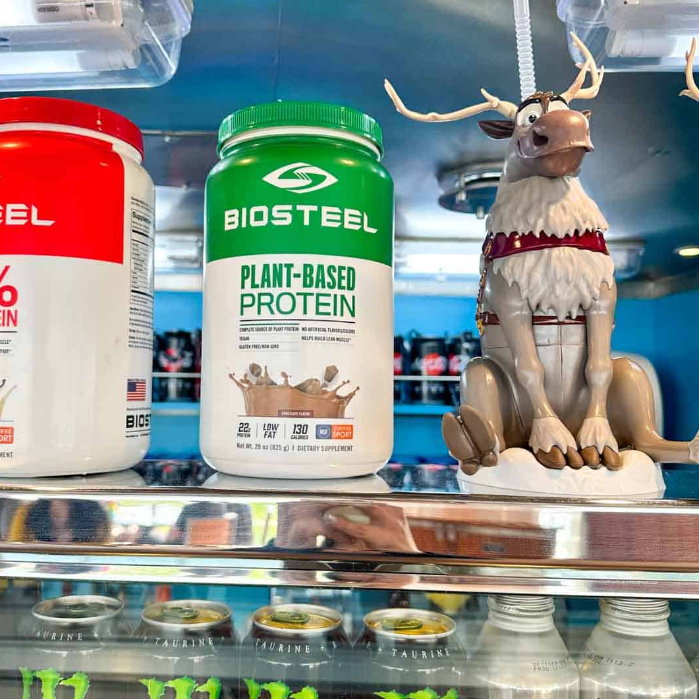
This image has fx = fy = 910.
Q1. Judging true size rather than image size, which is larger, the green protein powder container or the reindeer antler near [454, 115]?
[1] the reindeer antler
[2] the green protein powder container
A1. 2

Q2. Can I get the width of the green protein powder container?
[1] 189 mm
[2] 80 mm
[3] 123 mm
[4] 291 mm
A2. 3

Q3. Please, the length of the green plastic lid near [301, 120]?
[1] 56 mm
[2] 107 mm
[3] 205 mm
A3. 2

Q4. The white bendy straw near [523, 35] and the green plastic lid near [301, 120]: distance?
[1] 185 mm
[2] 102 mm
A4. 1

